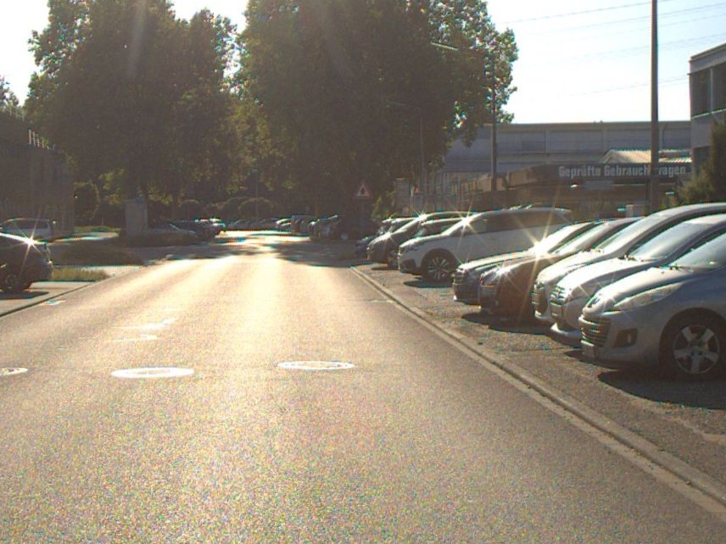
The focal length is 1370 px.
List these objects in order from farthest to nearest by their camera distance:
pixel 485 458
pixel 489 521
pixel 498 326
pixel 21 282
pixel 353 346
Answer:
pixel 21 282
pixel 498 326
pixel 353 346
pixel 485 458
pixel 489 521

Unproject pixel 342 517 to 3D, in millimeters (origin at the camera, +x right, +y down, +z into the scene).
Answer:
(-111, 1206, 7128)

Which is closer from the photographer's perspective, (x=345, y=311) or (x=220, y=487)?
(x=220, y=487)

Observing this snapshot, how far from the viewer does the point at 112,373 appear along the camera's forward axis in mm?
14303

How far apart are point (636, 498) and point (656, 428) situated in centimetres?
266

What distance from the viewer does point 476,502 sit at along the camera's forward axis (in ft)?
25.1

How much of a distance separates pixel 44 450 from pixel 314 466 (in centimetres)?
194

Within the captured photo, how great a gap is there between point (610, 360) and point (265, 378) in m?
3.42

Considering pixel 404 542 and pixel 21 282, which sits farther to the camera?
pixel 21 282

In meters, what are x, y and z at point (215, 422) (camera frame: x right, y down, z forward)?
(-1.15, 1.11, 10.63)

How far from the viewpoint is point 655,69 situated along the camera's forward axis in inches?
1403

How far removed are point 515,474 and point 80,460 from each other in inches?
109

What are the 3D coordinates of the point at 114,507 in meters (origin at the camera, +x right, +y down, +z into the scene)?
(-1.32, 1.19, 7.26)

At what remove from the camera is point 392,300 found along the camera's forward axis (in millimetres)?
29818

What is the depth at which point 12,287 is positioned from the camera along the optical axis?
3285 cm

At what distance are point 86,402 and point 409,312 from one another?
14413 millimetres

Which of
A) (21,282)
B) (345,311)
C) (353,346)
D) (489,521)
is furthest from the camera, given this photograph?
(21,282)

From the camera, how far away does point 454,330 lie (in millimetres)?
20788

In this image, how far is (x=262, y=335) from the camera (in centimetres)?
1960

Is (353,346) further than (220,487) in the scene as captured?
Yes

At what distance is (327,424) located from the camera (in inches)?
420

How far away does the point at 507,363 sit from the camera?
15449 millimetres

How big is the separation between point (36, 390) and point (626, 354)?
18.5 feet
